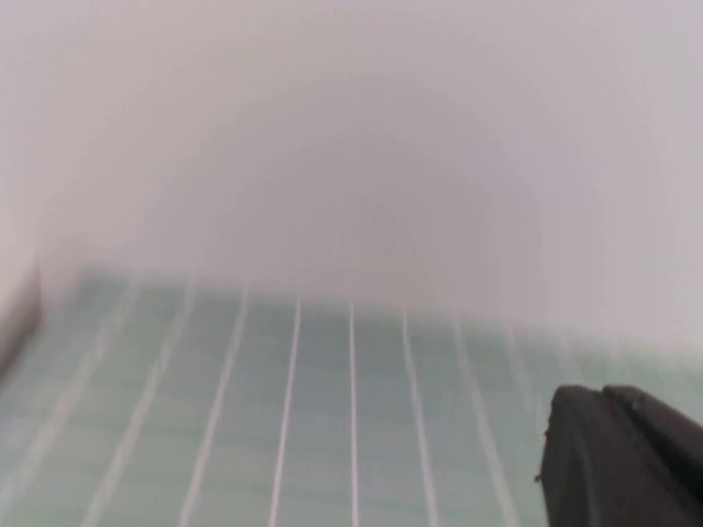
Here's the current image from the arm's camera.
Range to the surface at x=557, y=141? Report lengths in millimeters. roughly 541 millimeters
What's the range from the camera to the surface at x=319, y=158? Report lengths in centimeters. roughly 55 centimeters
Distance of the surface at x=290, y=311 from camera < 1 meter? yep
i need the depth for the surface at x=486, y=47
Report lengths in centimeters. roughly 51 centimeters
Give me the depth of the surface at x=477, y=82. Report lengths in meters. roughly 0.52 meters
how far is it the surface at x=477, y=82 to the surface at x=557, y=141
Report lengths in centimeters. roughly 8 centimeters
